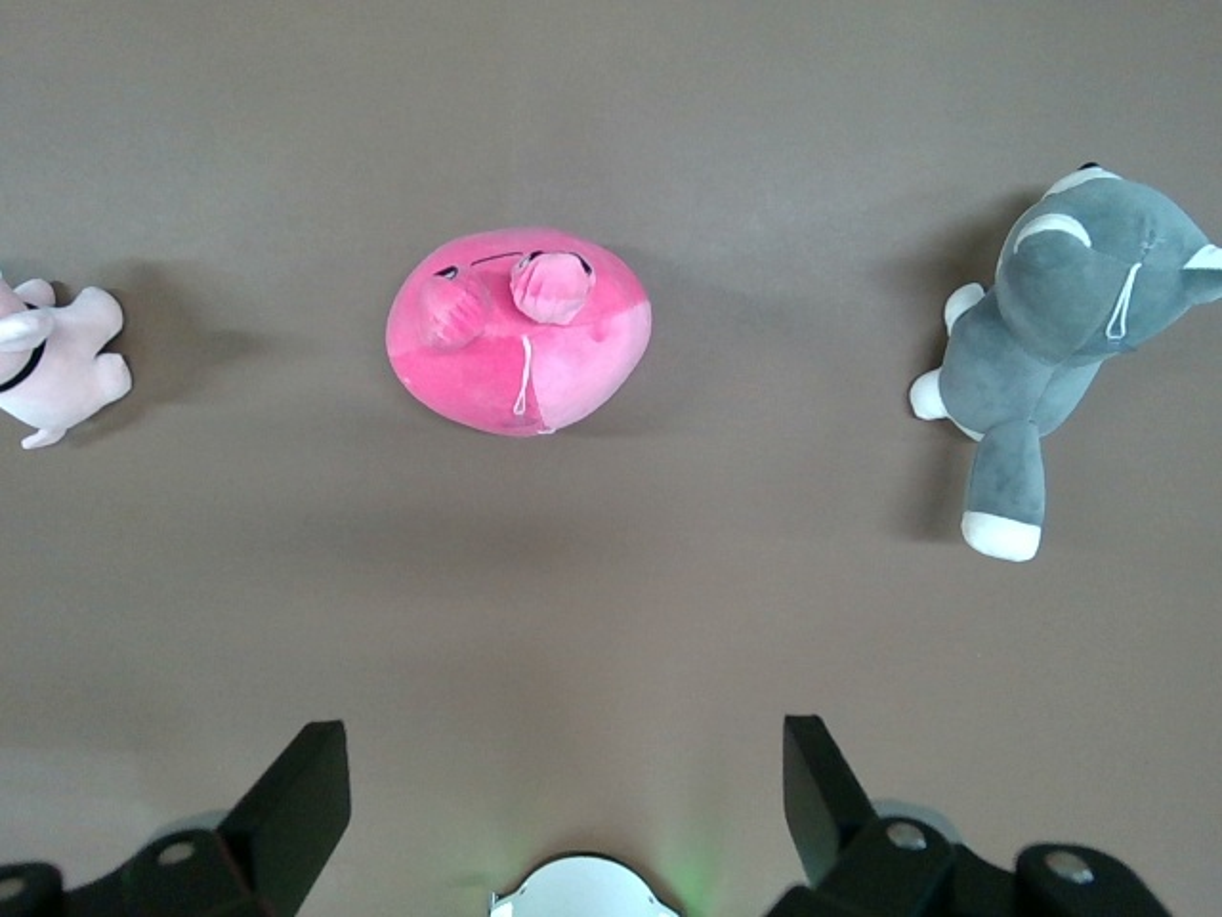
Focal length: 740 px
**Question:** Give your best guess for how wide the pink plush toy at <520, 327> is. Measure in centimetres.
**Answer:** 16.6 centimetres.

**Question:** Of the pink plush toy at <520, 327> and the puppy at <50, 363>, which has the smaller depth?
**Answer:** The pink plush toy.

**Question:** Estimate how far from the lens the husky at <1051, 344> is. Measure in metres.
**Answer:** 0.484 metres.

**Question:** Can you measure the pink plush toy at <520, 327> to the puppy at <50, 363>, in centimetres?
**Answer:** 38.8 centimetres.

